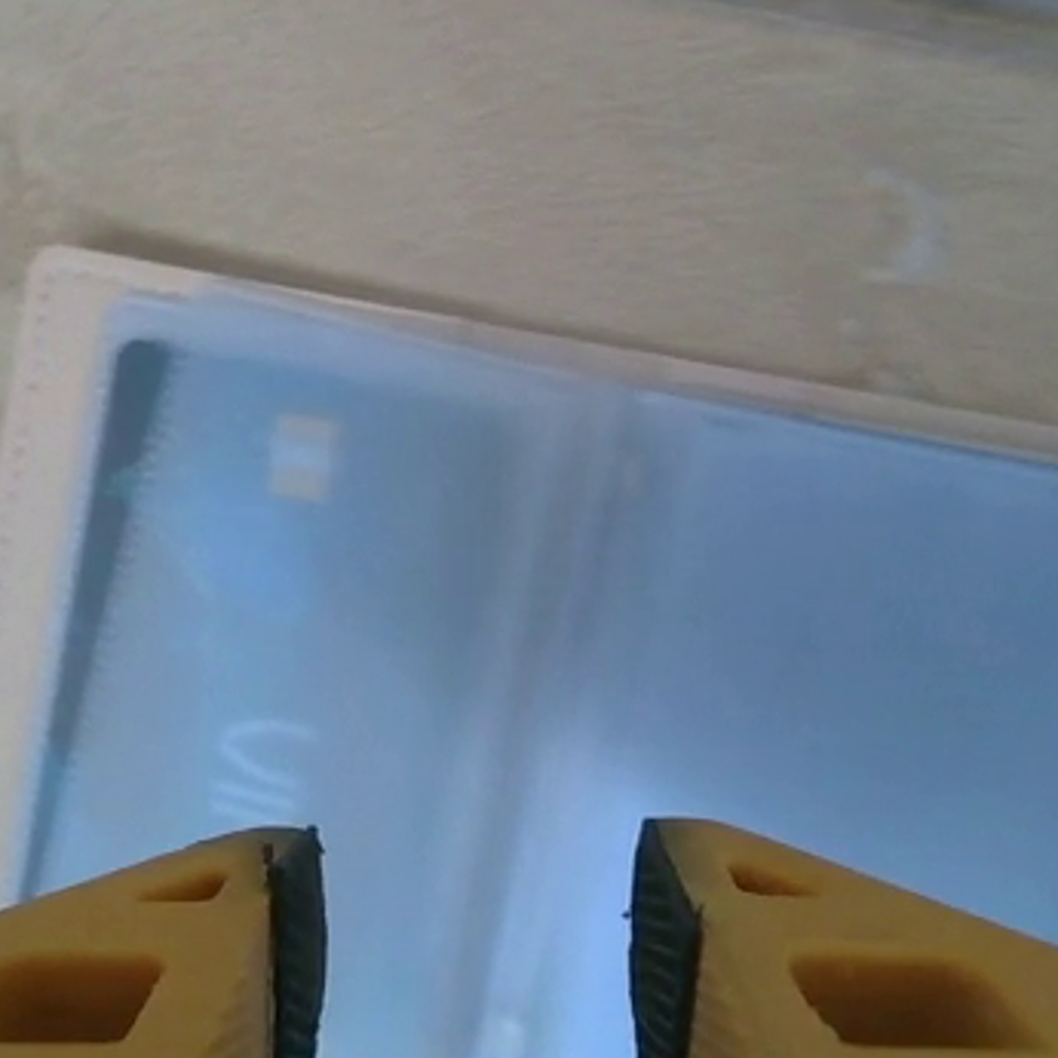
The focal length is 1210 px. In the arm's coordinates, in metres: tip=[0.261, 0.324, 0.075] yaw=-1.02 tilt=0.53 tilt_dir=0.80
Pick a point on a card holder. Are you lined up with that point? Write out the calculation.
Card holder: at (725, 636)
Where the gripper would land: (550, 734)
Offset right in the picture ≈ 0.021 m
Offset up in the picture ≈ 0.012 m
Picture right, in the arm's axes = (cos(yaw), sin(yaw)) = (cos(-1.02), sin(-1.02)) = (0.523, -0.852)
Picture up, in the arm's axes = (-sin(yaw), cos(yaw)) = (0.852, 0.523)
Move = offset right · picture right + offset up · picture up = 0.021 · (0.523, -0.852) + 0.012 · (0.852, 0.523) = (0.021, -0.012) m
Goal = tip + move = (0.261, 0.324) + (0.021, -0.012) = (0.282, 0.312) m
Distance to move = √(0.021² + (-0.012)²) = 0.024 m
Lined up (within 0.02 m)? 0.024 ≥ 0.02, so no
